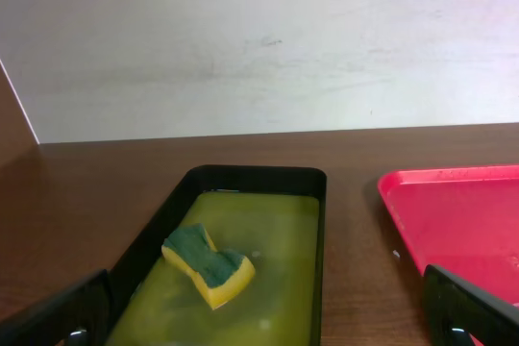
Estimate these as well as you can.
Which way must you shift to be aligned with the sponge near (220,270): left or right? left
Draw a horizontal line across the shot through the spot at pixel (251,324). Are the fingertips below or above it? above
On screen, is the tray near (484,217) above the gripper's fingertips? yep
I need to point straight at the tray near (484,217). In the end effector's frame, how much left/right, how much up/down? 25.4 centimetres to the right / 13.5 centimetres down
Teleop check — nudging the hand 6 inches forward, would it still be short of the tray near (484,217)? yep
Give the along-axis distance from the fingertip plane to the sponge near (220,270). 14.5 centimetres
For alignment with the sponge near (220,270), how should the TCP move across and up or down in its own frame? 4.4 centimetres to the left / 13.2 centimetres down
